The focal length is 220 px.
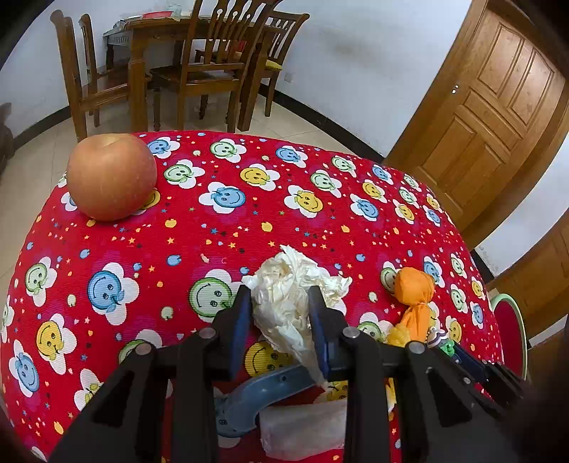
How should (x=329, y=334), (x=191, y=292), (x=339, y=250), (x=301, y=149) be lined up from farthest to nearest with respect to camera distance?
(x=301, y=149) > (x=339, y=250) > (x=191, y=292) > (x=329, y=334)

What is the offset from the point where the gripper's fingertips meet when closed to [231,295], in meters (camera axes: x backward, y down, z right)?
(0.000, 0.002, -0.031)

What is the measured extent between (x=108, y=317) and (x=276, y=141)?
0.250 m

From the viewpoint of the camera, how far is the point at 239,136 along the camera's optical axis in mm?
242

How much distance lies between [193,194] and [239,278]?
83 mm

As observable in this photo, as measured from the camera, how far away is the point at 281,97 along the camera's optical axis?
177.2 cm

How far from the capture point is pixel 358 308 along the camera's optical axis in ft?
0.485

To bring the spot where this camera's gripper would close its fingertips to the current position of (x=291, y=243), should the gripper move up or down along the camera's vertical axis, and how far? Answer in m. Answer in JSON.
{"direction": "up", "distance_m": 0.029}

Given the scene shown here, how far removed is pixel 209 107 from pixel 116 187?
1.718 m

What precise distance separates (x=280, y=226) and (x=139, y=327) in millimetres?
126

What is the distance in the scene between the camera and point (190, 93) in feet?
2.504

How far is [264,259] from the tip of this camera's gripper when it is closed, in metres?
0.031

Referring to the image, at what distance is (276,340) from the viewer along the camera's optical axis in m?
0.106

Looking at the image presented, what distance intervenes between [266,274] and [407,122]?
63.60 inches

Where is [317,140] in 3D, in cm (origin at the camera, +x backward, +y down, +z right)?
(-154.3, -71.9, 26.6)

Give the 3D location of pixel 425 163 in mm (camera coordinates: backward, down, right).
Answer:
(-1409, -574, 1145)

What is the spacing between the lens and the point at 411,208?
10.33 inches

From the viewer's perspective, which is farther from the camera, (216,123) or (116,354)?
(216,123)

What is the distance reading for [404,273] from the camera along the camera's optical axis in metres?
0.148

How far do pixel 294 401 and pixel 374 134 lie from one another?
1.719 meters

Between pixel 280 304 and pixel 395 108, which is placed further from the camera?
pixel 395 108

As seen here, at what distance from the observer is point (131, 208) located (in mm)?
133

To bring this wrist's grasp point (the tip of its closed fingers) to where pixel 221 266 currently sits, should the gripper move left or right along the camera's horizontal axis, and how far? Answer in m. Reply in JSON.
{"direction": "left", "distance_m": 0.040}

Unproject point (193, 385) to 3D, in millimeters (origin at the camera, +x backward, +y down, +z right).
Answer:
(-50, 45, -27)

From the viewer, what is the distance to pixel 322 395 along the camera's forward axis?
0.105 m

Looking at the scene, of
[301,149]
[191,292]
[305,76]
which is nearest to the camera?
[191,292]

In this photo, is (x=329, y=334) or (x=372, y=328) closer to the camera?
(x=329, y=334)
